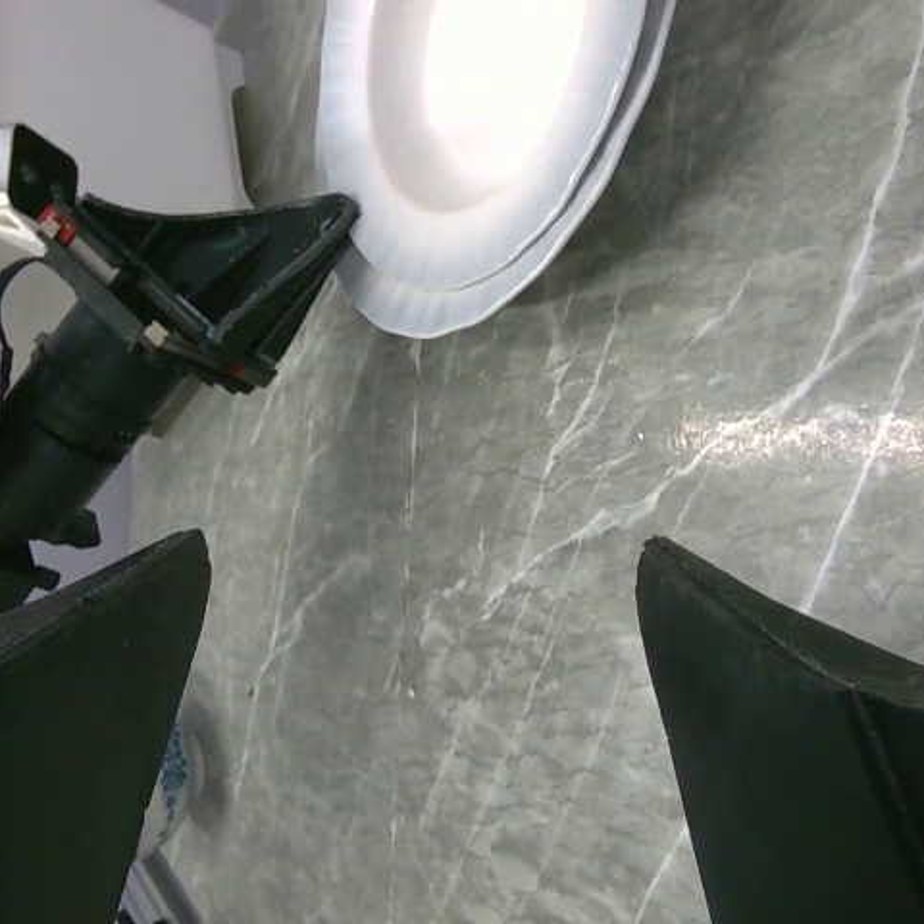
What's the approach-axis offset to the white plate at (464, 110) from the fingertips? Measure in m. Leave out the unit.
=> 0.220
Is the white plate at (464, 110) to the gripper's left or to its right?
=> right
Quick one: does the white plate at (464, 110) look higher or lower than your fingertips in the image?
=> higher
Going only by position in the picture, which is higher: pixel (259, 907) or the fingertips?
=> the fingertips
